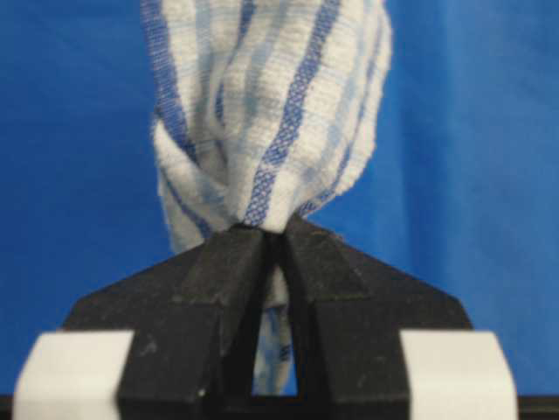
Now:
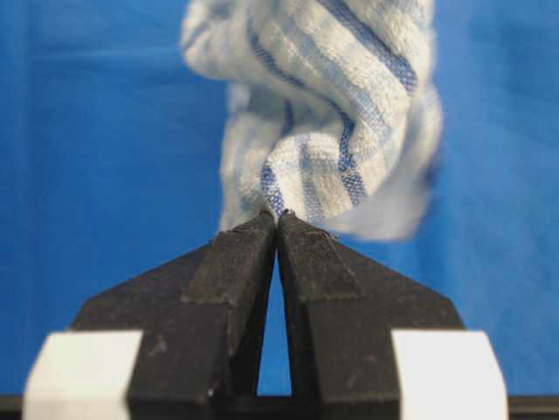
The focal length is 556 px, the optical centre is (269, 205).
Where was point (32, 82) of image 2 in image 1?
out of view
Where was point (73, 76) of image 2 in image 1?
out of view
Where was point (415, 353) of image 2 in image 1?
on the gripper
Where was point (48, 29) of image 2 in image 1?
out of view
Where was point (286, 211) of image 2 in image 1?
moved
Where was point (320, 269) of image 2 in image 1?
on the gripper
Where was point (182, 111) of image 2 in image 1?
[127, 50]
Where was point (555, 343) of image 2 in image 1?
out of view
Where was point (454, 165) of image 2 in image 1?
[465, 137]
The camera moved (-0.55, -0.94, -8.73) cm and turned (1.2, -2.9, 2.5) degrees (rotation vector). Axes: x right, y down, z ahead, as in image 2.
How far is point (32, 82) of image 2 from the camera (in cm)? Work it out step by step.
Match in image 1: out of view, so can't triangulate
Depth by eye ~ 41.9 cm
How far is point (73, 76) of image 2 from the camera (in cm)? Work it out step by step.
Match in image 1: out of view, so can't triangulate
Depth by eye ~ 42.0 cm
